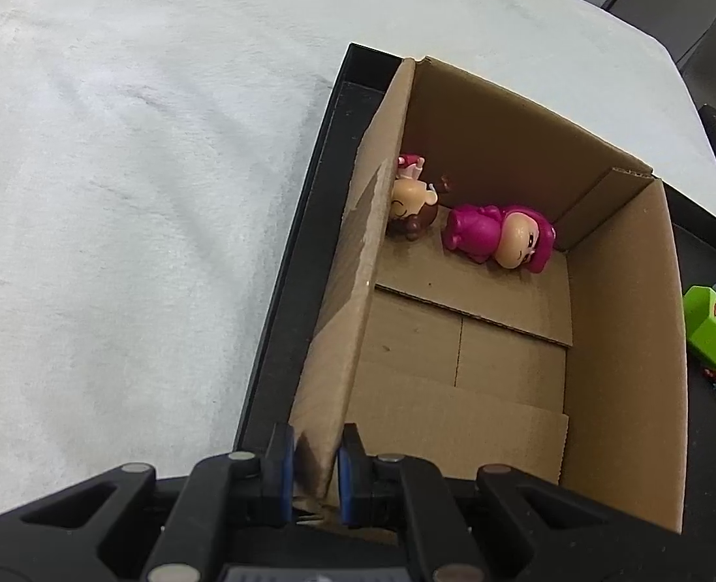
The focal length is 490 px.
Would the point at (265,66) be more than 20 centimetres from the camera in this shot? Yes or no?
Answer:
Yes
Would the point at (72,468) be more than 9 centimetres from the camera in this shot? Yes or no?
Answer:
Yes
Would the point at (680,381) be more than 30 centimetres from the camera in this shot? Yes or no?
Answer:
No
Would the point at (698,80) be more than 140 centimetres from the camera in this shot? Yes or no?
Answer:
No
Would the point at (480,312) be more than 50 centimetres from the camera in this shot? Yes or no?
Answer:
No
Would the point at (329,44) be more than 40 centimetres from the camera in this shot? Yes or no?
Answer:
No
